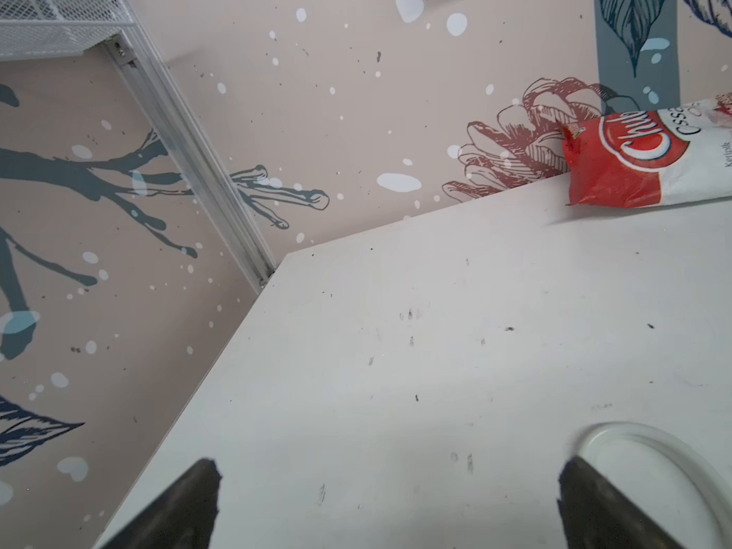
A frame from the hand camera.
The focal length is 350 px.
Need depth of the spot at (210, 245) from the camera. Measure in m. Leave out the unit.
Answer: 0.558
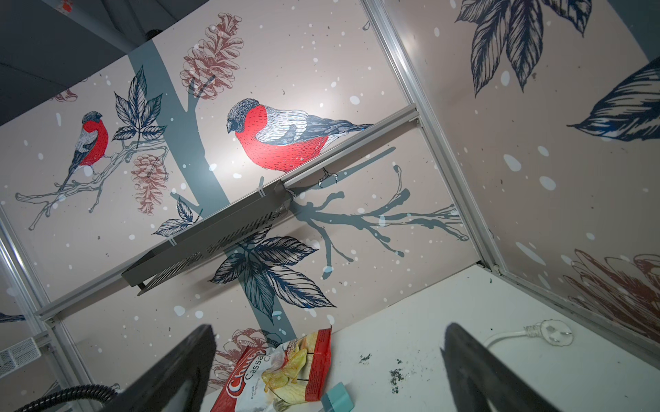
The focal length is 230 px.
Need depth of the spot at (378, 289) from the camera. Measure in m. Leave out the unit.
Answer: 0.660
